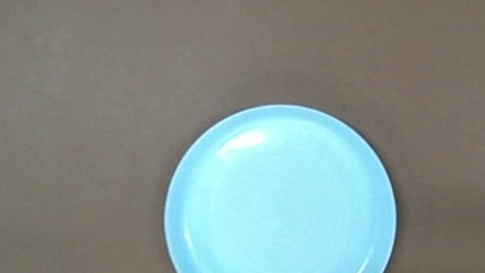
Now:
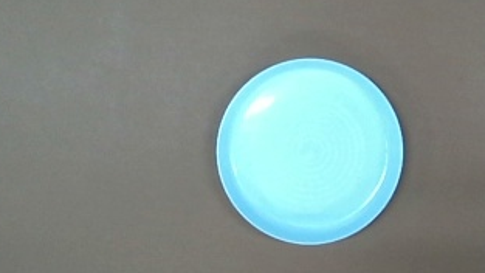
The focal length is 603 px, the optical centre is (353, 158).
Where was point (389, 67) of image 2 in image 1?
[387, 121]
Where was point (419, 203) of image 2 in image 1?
out of view
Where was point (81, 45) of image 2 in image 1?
[15, 67]
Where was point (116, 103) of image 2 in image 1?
[51, 139]
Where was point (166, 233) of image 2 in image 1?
out of view
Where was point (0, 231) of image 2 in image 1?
out of view
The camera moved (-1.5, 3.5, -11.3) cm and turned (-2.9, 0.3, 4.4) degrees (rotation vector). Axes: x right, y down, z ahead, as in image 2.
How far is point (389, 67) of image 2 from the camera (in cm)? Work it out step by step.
Match in image 1: (387, 121)
Lens distortion: small
Corrected for the turn = (387, 121) rotated by (2.9, -0.3, -4.4) degrees = (380, 88)
Disparity in y = 88 - 67 = 21 px
Pixels from centre = 88 - 158 = -70 px
Depth = (focal length · move down - pixels from centre · move ahead) / disparity = (603 · 3.5 - (-70) · (-11.3)) / 21 = (2110.5 - 791) / 21 = 1319.5 / 21 = 62.8 cm
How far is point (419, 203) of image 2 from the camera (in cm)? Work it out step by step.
Match in image 1: out of view, so can't triangulate
Depth by eye ≈ 62.7 cm
